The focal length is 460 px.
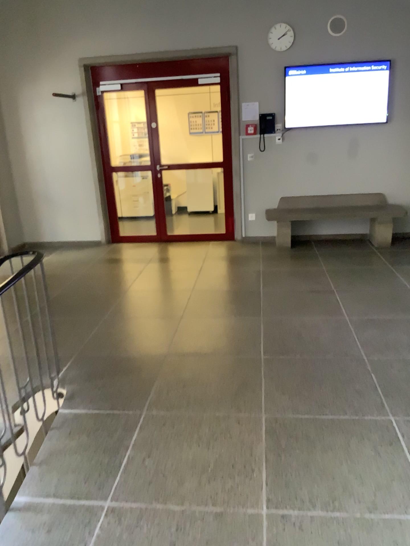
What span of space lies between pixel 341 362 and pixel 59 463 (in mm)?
1849

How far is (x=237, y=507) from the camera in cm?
196

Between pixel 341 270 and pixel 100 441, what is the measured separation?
10.8 feet

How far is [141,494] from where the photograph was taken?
2055 millimetres

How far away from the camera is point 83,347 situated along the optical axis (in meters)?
3.48

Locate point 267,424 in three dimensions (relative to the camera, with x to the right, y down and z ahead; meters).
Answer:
(0.34, 0.85, 2.48)

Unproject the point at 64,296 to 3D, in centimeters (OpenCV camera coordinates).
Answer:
(-141, 30, 459)

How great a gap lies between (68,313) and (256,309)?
169cm

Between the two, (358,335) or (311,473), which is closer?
(311,473)

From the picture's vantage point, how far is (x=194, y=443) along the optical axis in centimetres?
237

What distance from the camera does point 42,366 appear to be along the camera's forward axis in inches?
101

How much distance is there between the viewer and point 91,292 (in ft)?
15.3

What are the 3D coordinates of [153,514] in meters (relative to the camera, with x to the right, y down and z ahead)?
(-0.21, 1.05, 1.95)

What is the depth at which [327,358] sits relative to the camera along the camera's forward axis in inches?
123

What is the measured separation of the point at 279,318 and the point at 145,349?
1.17 metres

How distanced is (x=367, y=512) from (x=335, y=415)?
654 millimetres

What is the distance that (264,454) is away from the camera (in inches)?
89.1

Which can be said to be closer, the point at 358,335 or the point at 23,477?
the point at 23,477

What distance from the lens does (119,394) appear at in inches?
112

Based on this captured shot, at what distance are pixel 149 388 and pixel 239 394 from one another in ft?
1.87
